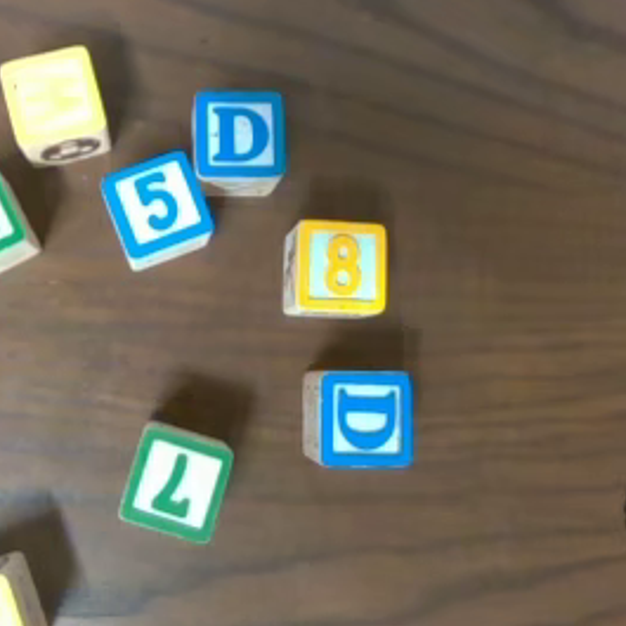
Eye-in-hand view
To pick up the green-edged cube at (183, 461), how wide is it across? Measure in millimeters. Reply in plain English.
In reality, the green-edged cube at (183, 461) is 29 mm wide.
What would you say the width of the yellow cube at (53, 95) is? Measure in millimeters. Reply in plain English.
The real width of the yellow cube at (53, 95) is roughly 31 mm.
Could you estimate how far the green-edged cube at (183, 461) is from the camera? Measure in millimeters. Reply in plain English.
The distance from the camera to the green-edged cube at (183, 461) comes out to 245 mm.
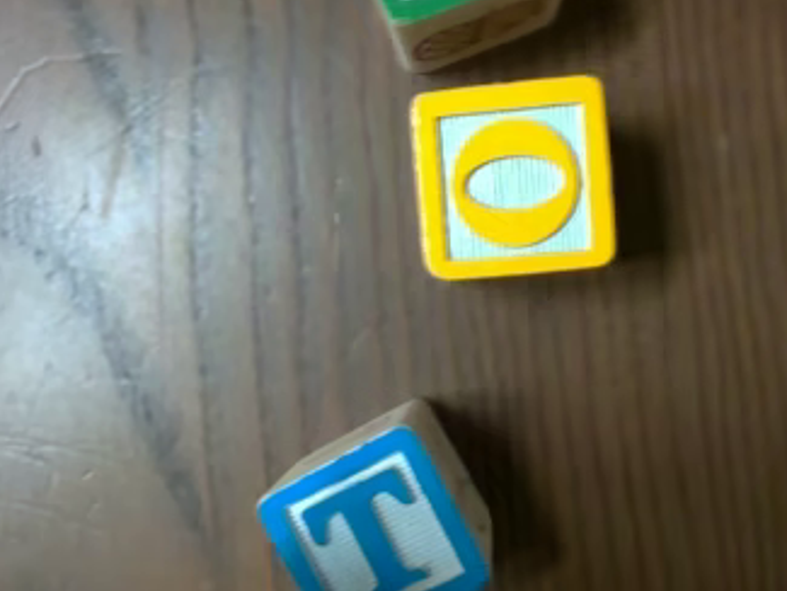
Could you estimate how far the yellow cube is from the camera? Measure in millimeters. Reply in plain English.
The distance from the camera to the yellow cube comes out to 123 mm.
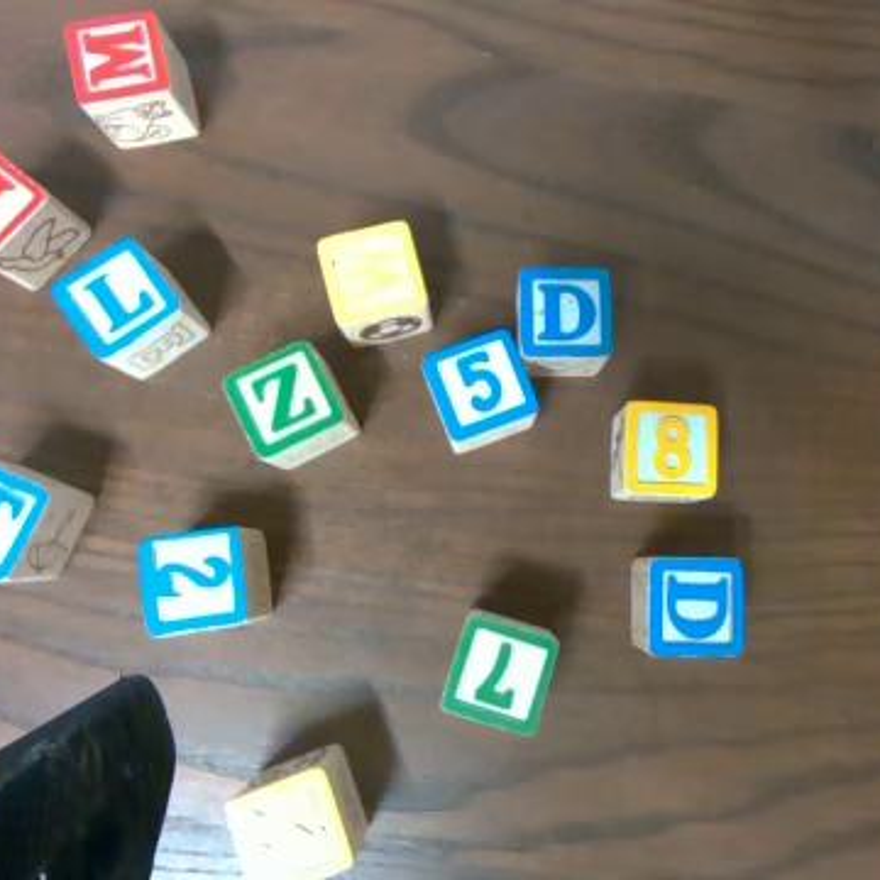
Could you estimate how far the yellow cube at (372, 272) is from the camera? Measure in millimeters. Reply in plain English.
The distance from the camera to the yellow cube at (372, 272) comes out to 259 mm.
